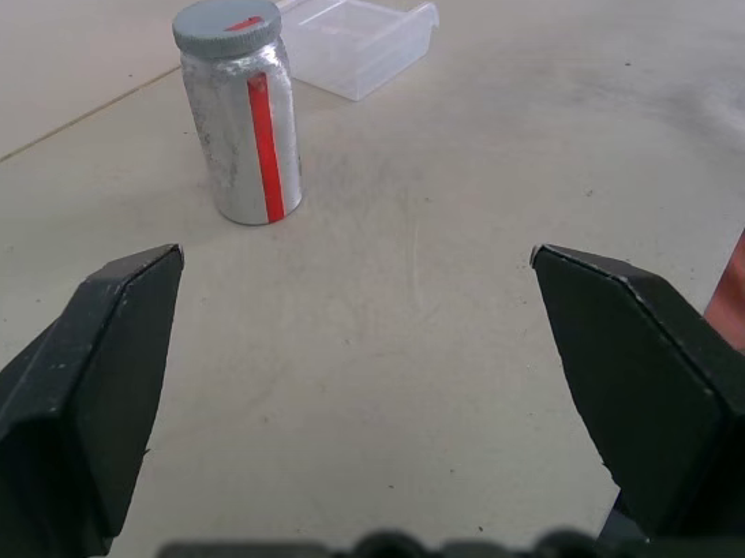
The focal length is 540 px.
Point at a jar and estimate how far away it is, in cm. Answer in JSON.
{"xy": [243, 130], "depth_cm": 25.9}
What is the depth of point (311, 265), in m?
0.28
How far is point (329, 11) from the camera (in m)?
0.45
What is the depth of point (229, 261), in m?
0.28
